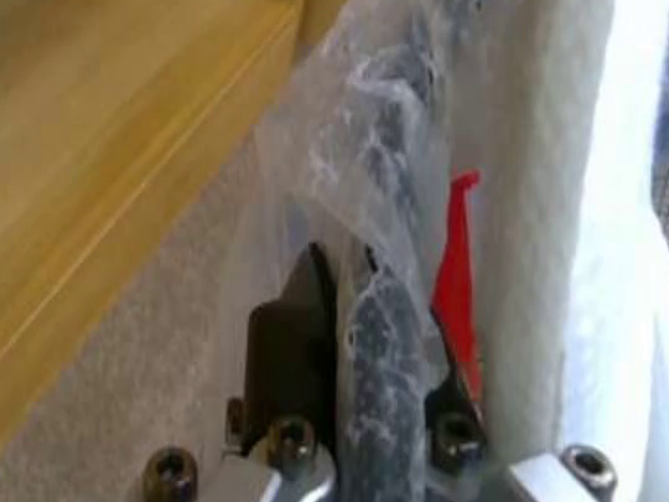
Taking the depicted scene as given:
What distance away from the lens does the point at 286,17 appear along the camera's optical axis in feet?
2.19

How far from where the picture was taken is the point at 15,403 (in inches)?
17.99

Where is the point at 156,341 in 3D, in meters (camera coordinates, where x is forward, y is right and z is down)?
(0.546, -0.166, 0.063)

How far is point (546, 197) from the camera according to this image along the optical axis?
0.10 m

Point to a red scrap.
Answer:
(456,269)

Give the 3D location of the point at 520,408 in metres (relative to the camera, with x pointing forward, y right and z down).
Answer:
(0.106, 0.032, 0.020)

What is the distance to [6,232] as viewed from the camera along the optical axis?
0.45m

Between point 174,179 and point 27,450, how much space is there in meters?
0.22

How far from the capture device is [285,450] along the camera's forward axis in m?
0.10

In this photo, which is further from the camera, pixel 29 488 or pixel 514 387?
pixel 29 488

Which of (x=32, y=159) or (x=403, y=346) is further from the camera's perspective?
(x=32, y=159)

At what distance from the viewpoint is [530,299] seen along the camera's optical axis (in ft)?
0.35

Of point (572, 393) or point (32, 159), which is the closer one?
point (572, 393)

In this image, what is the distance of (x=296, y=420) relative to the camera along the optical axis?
10.2 cm

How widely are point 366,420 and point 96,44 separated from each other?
54.7 cm

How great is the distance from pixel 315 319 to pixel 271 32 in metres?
0.57

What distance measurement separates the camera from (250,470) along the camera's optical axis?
3.52 inches

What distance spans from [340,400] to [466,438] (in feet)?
0.07
